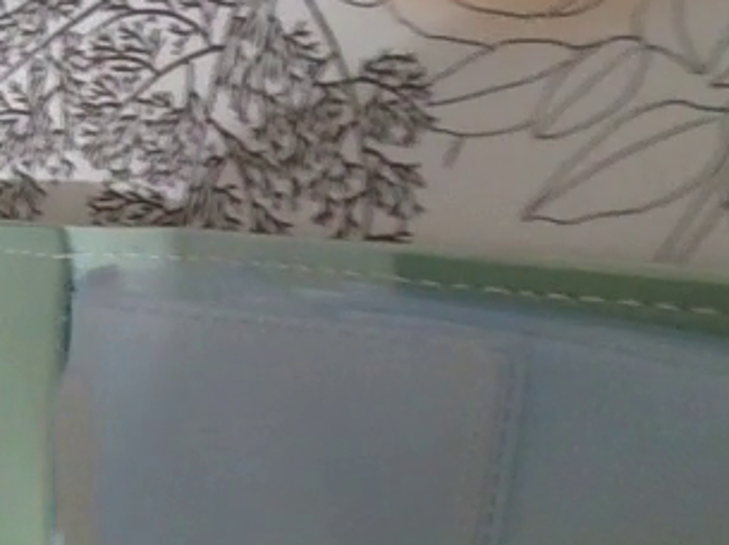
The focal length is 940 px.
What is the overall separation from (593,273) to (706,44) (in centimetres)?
2.0

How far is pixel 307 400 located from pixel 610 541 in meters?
0.031

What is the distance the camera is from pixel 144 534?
9.9 centimetres

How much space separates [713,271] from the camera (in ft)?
0.266

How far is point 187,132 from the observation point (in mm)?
108

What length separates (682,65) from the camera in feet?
0.267

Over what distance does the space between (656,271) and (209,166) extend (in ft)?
0.165

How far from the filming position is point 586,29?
3.34 inches

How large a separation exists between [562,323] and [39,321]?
2.75 inches

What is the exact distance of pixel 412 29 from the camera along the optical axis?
0.093 meters

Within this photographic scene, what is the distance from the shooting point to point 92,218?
0.118 metres

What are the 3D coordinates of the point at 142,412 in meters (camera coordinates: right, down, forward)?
(-0.024, 0.015, 0.099)

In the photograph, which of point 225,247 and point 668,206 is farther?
point 225,247

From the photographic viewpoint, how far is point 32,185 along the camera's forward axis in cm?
12.3

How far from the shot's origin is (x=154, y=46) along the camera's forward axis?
0.360 feet

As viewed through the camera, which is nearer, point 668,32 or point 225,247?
point 668,32

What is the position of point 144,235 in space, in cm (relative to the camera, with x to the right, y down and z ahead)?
(-2.7, -0.4, 11.2)

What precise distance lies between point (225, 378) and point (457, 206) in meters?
0.029

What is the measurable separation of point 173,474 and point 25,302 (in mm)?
39

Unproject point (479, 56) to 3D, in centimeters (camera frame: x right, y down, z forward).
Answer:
(1.0, -2.0, 9.0)

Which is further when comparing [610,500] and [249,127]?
[249,127]
